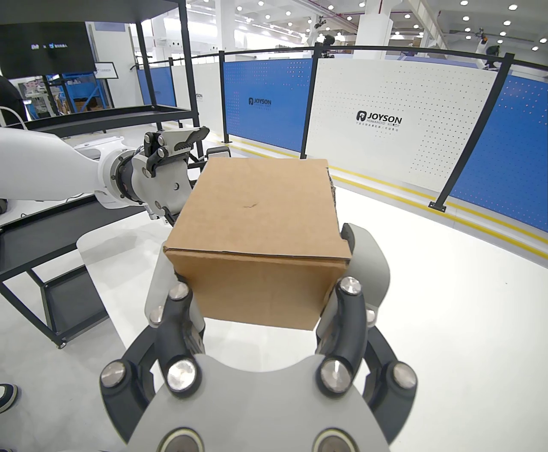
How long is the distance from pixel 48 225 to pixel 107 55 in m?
3.385

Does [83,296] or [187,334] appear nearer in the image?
[187,334]

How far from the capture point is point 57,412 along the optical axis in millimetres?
603

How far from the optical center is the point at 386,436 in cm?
5.1

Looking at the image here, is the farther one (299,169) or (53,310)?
(53,310)

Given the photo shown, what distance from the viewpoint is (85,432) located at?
0.574 metres

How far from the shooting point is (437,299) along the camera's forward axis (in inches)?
11.55

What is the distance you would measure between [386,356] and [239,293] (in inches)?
2.63

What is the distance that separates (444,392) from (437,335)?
0.068 metres

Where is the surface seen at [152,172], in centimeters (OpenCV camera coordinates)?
(-11.7, -5.2, 20.6)

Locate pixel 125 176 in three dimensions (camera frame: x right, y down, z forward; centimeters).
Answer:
(-17.0, -5.8, 24.2)

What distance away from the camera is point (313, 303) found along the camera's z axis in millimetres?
104

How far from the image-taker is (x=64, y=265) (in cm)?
105.1

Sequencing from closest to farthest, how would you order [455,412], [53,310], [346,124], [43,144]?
[455,412], [43,144], [53,310], [346,124]

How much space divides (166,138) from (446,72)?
1906 millimetres

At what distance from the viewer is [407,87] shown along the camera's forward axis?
1410 millimetres

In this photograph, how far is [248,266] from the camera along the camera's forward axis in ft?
0.293

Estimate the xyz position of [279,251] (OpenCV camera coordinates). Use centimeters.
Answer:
(0.5, 1.2, 8.7)

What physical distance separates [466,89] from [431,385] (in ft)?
6.130

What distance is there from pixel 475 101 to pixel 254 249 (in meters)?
1.982

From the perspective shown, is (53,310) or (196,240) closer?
(196,240)

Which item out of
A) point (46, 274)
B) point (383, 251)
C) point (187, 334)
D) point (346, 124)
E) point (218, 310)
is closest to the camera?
point (187, 334)

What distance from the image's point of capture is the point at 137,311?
0.260 m
